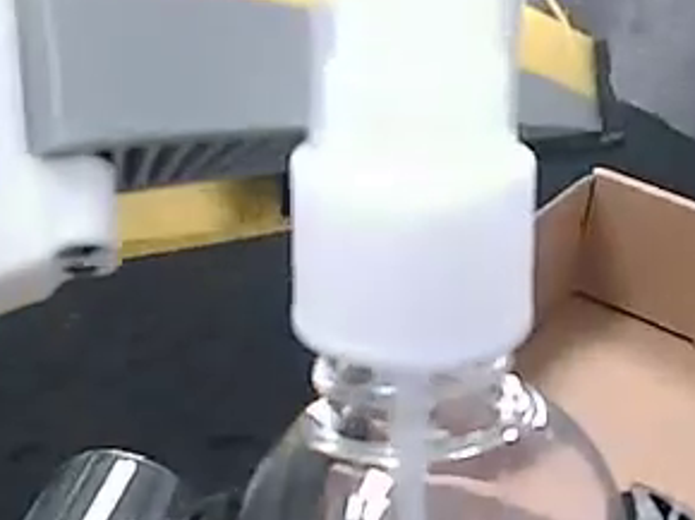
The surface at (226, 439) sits 328 millimetres from the camera.
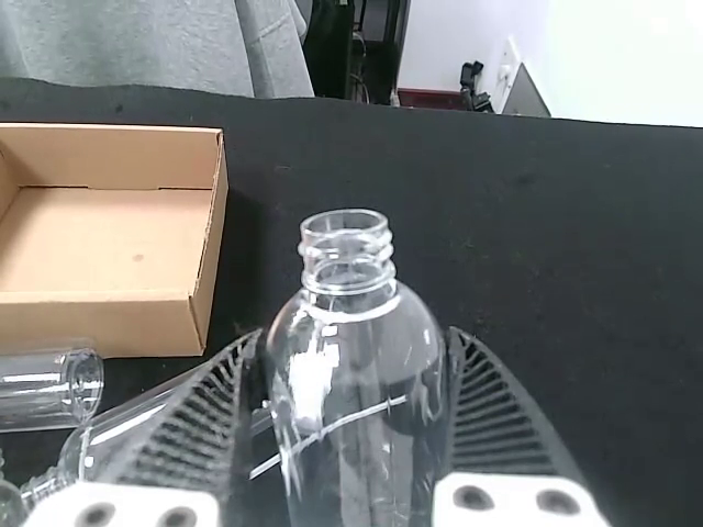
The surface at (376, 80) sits 1367 millimetres from the camera.
